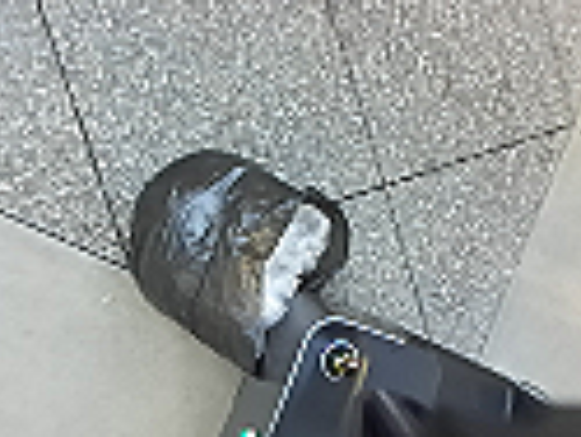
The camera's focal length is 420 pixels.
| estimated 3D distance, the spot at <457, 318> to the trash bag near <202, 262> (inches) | 25.0 |
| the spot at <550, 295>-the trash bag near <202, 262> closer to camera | trash bag near <202, 262> |
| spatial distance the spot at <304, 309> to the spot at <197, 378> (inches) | 13.0 |
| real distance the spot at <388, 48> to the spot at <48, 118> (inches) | 28.5 |
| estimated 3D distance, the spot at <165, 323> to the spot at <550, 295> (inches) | 36.9 |
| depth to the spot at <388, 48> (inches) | 38.0 |
